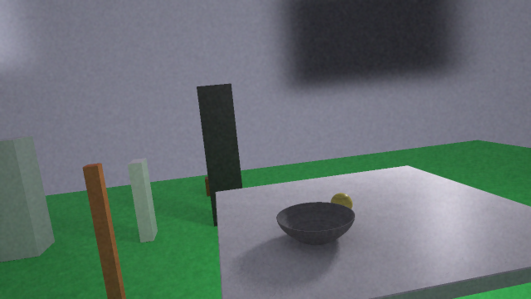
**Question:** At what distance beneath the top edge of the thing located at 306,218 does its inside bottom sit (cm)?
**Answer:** 4.6

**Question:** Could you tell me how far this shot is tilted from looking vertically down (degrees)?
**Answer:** 80

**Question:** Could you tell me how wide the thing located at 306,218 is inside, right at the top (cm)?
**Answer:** 17.0

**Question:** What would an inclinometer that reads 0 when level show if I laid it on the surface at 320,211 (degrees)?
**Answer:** 53

